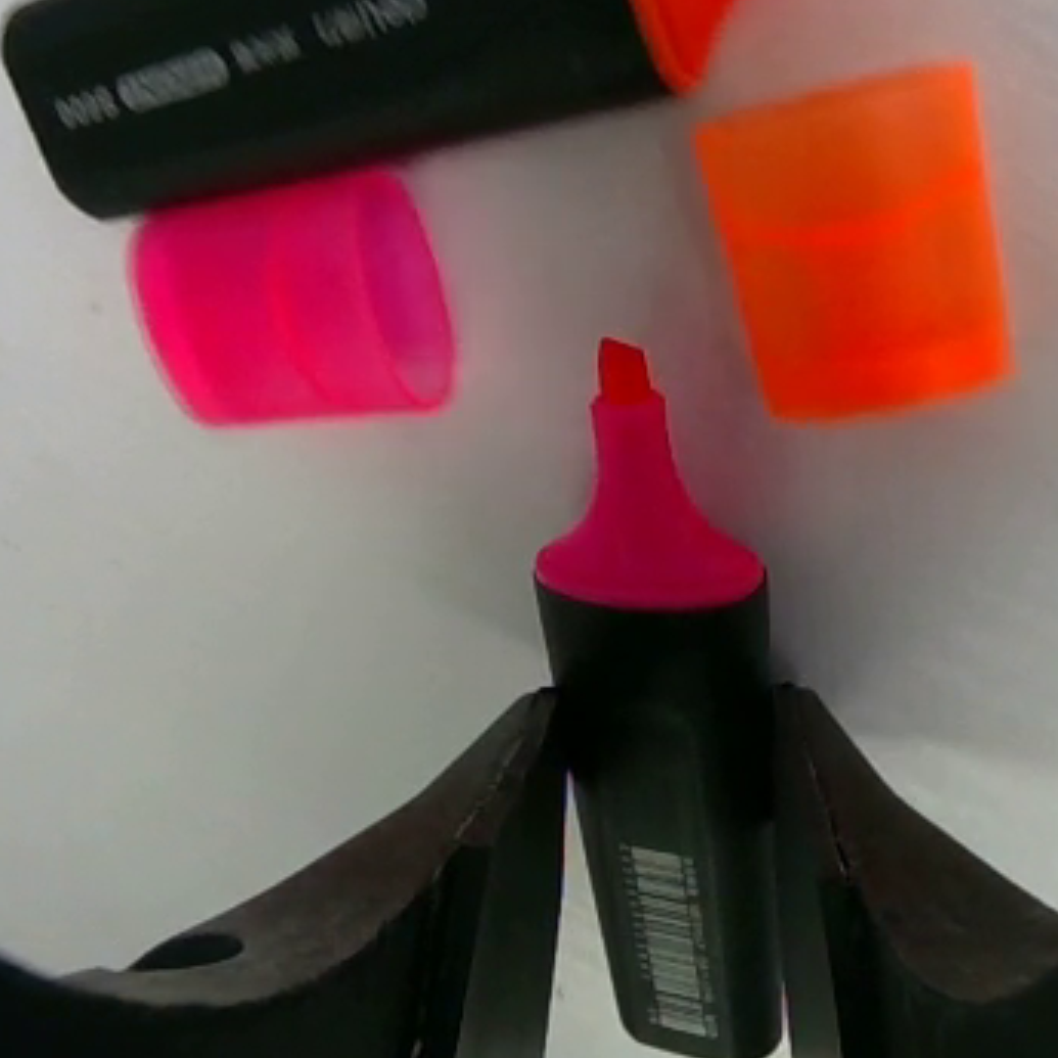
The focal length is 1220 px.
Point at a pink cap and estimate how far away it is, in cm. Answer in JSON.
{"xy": [289, 305], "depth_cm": 13.2}
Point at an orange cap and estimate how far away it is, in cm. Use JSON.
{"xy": [847, 197], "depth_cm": 11.3}
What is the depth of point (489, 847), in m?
0.094
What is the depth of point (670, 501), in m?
0.134
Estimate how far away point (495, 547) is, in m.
0.155
